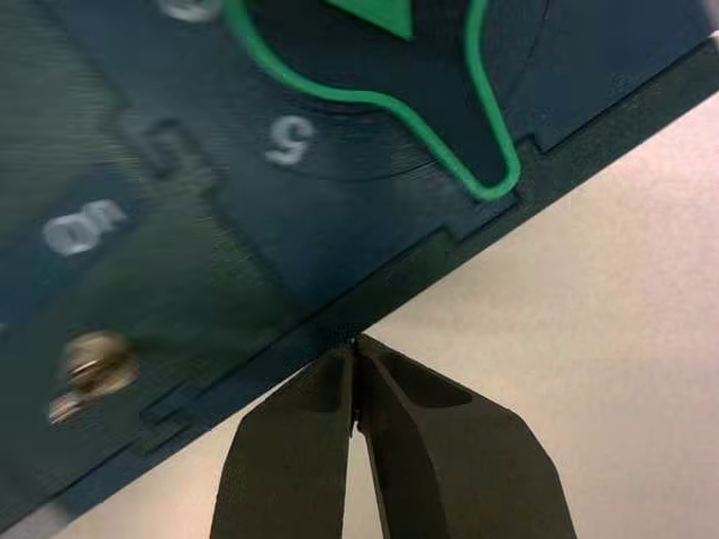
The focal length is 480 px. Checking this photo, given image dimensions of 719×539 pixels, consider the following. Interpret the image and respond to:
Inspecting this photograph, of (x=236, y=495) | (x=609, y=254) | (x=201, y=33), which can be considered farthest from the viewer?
(x=609, y=254)

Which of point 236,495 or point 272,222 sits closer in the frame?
point 236,495

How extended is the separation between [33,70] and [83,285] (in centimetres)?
4.9

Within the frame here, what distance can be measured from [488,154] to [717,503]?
263 millimetres

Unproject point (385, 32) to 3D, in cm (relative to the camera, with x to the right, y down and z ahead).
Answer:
(0.5, -4.6, 9.2)

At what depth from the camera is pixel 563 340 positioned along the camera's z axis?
220 mm

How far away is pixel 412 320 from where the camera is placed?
0.214 metres

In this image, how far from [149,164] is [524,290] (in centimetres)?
16.2

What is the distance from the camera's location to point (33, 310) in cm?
11.3

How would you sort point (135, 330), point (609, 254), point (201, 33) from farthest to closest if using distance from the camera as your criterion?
1. point (609, 254)
2. point (135, 330)
3. point (201, 33)

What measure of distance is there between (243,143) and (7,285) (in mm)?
69

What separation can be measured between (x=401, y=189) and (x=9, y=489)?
0.141 meters

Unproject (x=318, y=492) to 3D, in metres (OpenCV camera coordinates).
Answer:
(-0.006, 0.033, 0.069)

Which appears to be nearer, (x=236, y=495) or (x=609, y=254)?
(x=236, y=495)

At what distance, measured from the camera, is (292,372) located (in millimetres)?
121

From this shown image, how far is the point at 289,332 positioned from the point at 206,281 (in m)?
0.024

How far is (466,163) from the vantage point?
10.2 centimetres

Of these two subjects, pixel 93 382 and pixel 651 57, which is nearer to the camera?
pixel 651 57

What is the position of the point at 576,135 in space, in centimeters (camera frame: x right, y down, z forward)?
(4.4, -2.8, 10.1)

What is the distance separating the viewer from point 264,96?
9.8 centimetres

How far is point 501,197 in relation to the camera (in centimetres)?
10.6

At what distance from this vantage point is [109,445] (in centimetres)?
12.8

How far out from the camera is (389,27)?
0.091 m
